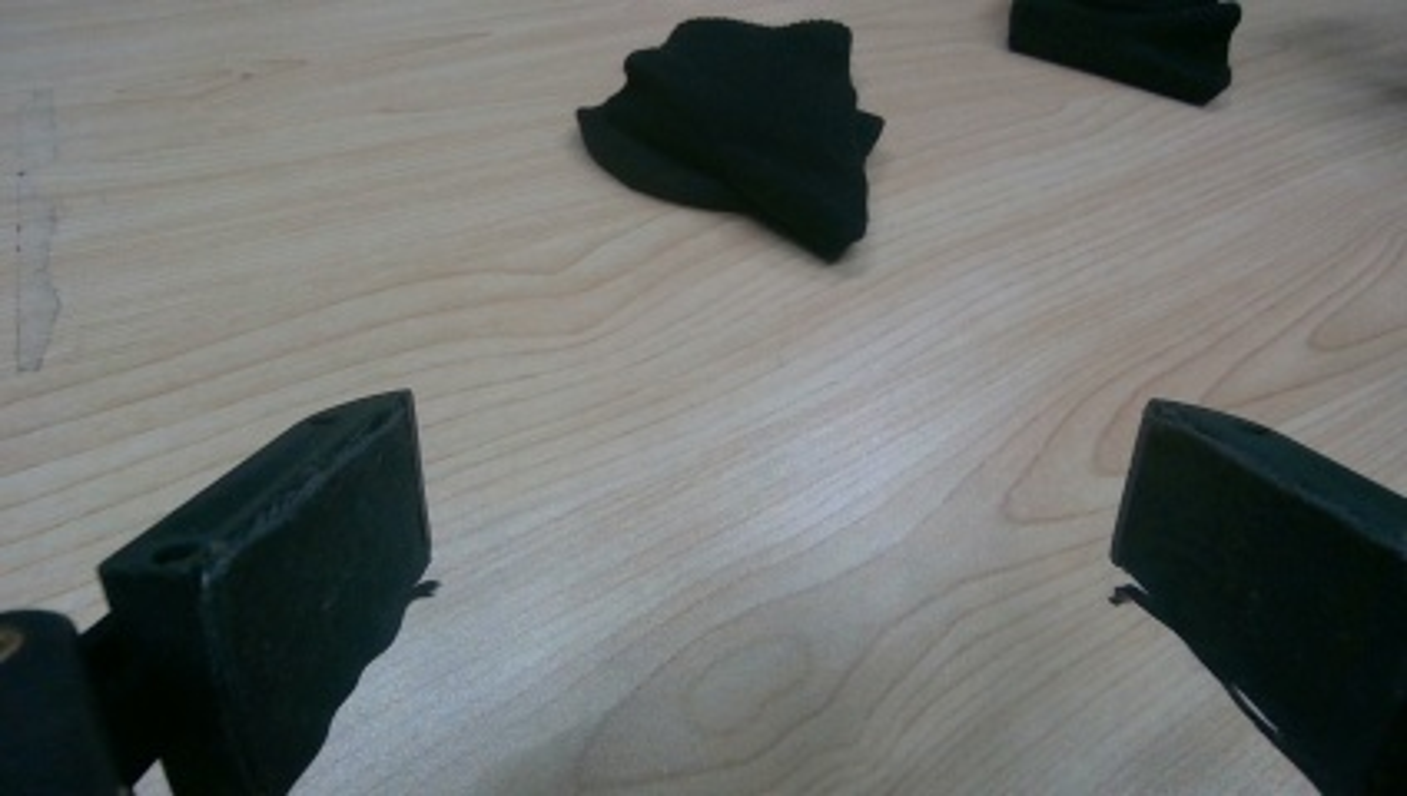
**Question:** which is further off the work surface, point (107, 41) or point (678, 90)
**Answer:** point (678, 90)

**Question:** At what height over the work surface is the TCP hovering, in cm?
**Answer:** 3.7

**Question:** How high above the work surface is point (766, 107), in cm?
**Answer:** 2.3

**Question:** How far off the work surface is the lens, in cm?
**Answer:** 12.5

